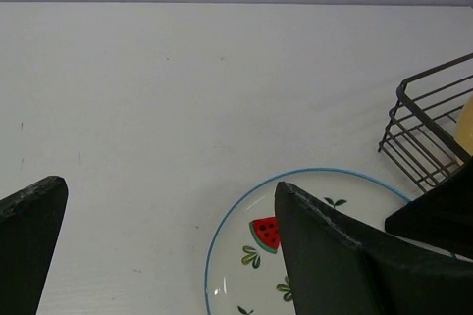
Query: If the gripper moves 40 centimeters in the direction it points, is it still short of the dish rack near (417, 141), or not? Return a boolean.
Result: false
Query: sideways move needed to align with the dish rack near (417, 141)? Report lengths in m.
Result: 0.291 right
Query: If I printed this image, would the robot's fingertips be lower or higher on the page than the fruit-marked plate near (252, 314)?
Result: higher
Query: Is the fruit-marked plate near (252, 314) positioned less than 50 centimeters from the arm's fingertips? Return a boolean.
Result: true
